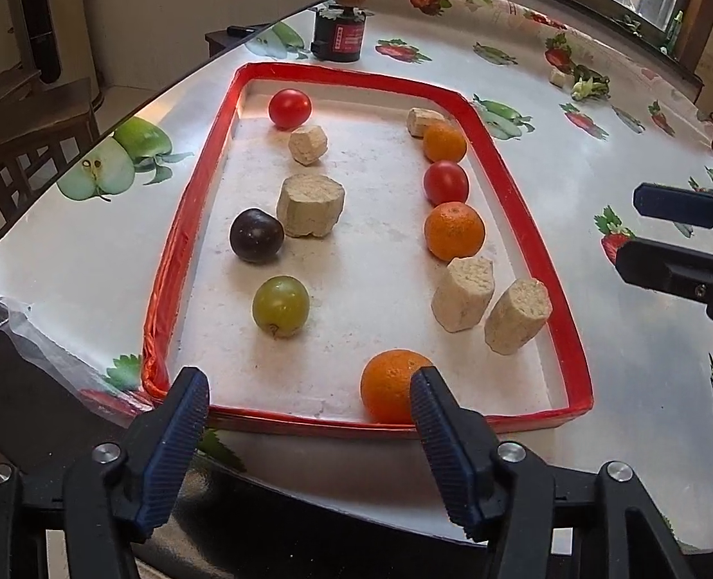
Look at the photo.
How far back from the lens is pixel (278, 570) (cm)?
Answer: 12.2 cm
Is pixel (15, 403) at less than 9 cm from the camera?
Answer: No
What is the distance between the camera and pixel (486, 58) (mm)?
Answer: 512 mm
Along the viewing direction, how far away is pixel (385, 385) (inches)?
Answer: 5.9 in
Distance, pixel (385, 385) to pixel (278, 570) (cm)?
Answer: 8.6 cm
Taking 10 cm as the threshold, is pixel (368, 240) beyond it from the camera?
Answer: Yes
